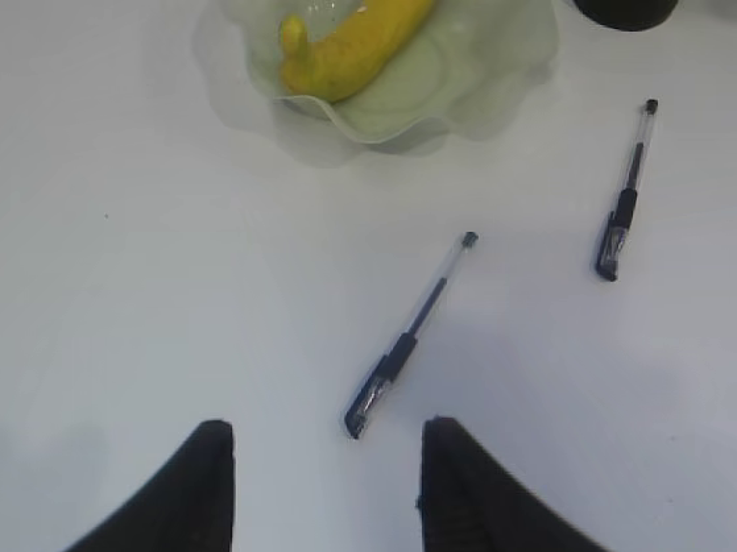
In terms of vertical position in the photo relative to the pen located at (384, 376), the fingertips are further down.
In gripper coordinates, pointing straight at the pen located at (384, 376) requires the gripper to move down.
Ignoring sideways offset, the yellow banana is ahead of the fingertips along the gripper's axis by 33.6 centimeters.
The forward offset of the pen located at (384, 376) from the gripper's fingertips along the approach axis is 22.4 centimeters.
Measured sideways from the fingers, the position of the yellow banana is 0.5 centimeters to the right.
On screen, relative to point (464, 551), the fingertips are higher.
